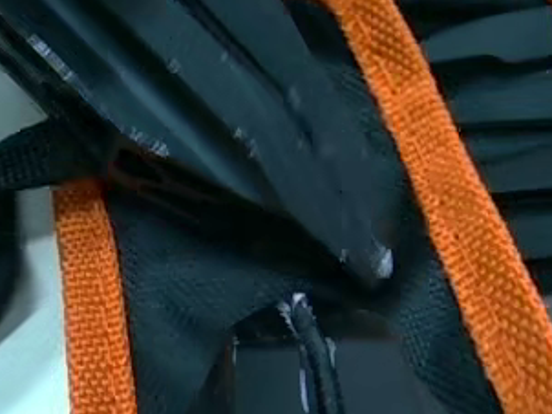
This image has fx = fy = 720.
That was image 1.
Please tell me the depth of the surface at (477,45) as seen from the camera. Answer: 13.3 centimetres
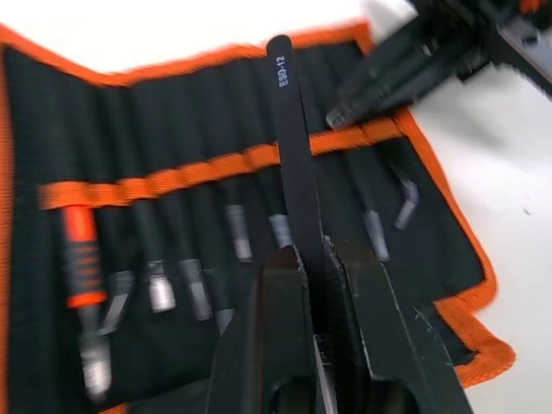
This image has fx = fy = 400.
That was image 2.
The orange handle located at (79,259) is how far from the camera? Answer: 15.9 centimetres
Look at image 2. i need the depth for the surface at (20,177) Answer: 16.7 centimetres
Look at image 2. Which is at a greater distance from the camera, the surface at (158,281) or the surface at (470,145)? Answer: the surface at (470,145)
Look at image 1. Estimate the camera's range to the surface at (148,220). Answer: 11.3 centimetres
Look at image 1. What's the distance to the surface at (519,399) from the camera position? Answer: 9.4 centimetres
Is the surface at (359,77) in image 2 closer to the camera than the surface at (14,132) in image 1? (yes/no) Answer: no
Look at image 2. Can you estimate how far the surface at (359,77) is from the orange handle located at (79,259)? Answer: 15.1 centimetres
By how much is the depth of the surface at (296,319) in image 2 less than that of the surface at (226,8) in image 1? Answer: 4.4 centimetres
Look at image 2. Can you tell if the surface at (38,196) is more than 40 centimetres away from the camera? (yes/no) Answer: no
